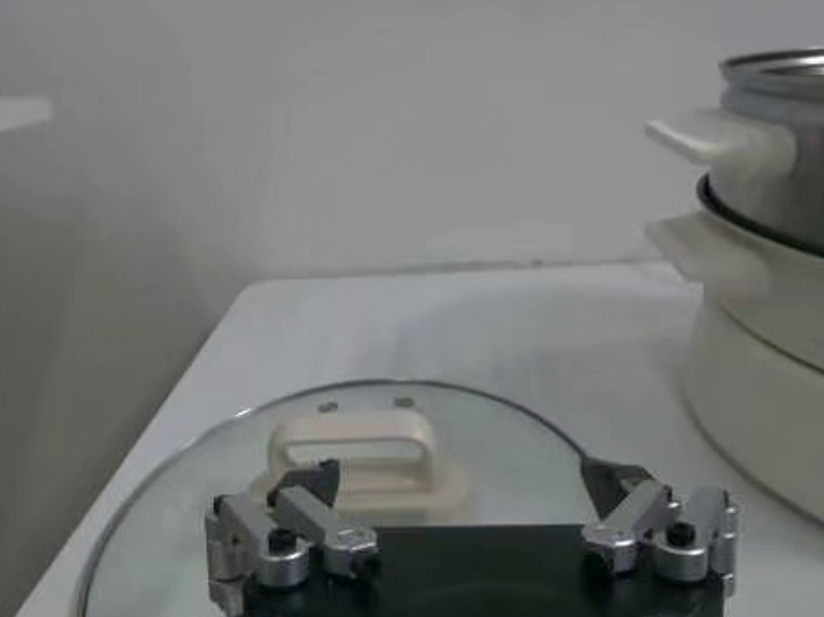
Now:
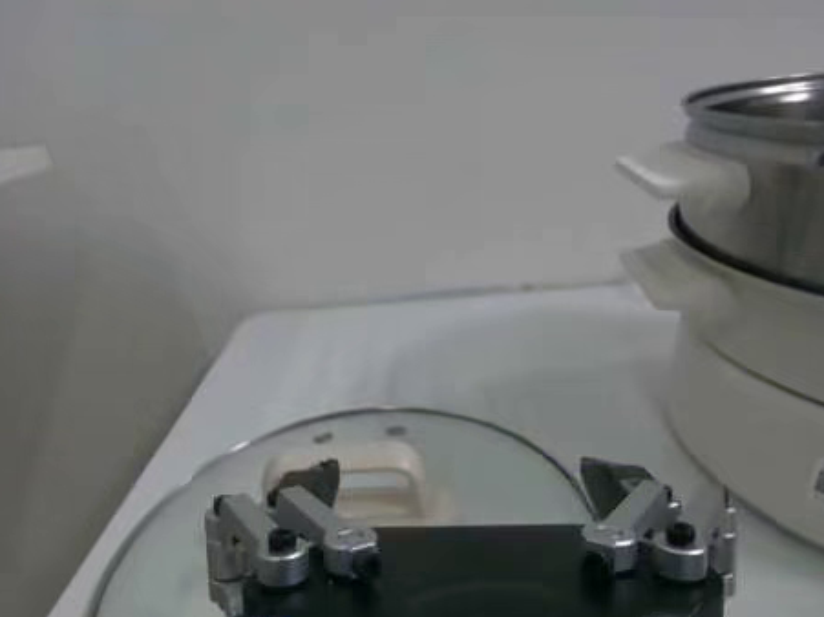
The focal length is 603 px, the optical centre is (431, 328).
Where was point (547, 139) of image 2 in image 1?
[566, 109]
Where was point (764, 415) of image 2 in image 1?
[793, 395]
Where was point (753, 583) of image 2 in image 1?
[773, 568]
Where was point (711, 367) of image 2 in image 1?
[737, 345]
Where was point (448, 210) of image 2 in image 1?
[461, 180]
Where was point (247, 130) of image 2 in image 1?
[256, 89]
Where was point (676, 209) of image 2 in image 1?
[706, 180]
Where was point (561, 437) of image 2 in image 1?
[573, 413]
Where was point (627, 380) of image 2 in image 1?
[642, 359]
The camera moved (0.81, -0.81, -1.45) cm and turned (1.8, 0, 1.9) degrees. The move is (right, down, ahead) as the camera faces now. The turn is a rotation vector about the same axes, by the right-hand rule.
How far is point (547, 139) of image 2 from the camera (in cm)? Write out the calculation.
In image 1: (566, 109)
Lens distortion: small
Without the rotation = (566, 109) rotated by (-1.8, 0, -1.9) degrees = (558, 126)
Shift in y = 126 − 139 = -13 px
Pixels from centre = 126 − 328 = -202 px
Depth = (focal length × move down − pixels from centre × move ahead) ÷ shift = (603 × (-0.81) − (-202) × (-1.45)) ÷ (-13) = (-488.43 − 292.9) ÷ (-13) = -781.33 ÷ (-13) = 60.1 cm
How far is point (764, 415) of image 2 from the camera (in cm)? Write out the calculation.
In image 1: (793, 395)
Lens distortion: small
Without the rotation = (793, 395) rotated by (-1.8, 0, -1.9) degrees = (797, 402)
Shift in x = 797 − 764 = 33 px
Pixels from centre = 797 − 431 = 366 px
Depth = (focal length × move right − pixels from centre × move ahead) ÷ shift = (603 × 0.81 − 366 × (-1.45)) ÷ 33 = (488.43 − (-530.7)) ÷ 33 = 1019.13 ÷ 33 = 30.9 cm
